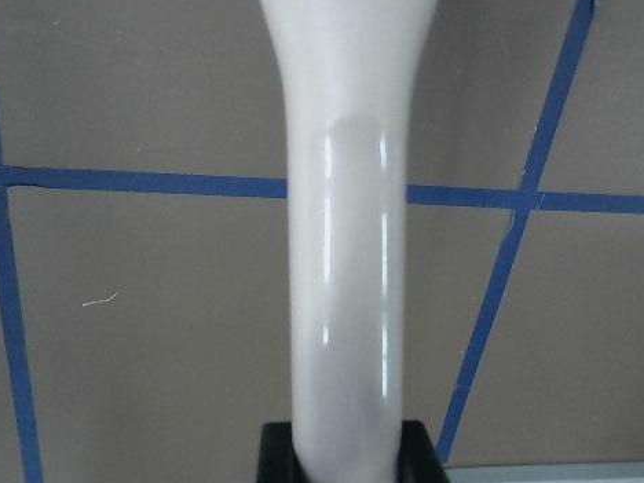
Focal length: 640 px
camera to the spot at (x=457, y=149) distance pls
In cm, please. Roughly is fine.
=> 30 cm.
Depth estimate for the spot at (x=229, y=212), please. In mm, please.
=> 296 mm.
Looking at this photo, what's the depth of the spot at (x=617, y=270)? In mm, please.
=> 349 mm.
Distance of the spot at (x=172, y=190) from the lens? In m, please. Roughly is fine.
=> 0.29 m.
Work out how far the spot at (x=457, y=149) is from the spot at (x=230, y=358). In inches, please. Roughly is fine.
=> 6 in.
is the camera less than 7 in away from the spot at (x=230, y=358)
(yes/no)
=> No.
